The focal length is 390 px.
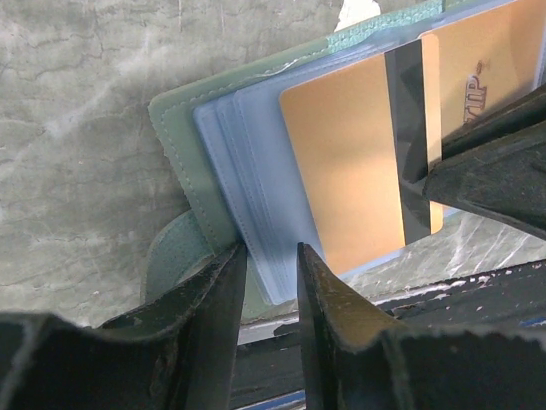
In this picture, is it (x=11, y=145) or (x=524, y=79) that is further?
(x=524, y=79)

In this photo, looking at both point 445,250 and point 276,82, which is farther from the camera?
point 445,250

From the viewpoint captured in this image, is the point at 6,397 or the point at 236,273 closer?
the point at 6,397

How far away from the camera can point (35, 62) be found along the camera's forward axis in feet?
0.331

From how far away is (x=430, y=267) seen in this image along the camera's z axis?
0.688 feet

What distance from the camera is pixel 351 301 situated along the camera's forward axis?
0.293 ft

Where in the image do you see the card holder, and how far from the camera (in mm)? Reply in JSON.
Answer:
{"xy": [228, 152], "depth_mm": 126}

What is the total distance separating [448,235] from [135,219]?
6.07 inches

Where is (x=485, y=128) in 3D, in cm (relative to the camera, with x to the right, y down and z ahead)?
(7.9, -2.8, 14.2)

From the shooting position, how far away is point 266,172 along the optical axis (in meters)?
0.133

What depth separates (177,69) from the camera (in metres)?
0.114

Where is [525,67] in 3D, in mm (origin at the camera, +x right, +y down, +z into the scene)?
(100, -54, 150)

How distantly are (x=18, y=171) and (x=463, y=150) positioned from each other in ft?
0.494

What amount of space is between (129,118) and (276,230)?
0.064m

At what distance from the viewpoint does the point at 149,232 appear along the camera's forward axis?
137mm

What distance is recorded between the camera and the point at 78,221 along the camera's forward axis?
0.126 metres

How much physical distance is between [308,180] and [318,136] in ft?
0.054

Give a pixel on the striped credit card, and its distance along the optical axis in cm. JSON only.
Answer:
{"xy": [341, 162], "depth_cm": 13.9}

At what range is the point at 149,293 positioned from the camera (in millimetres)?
148
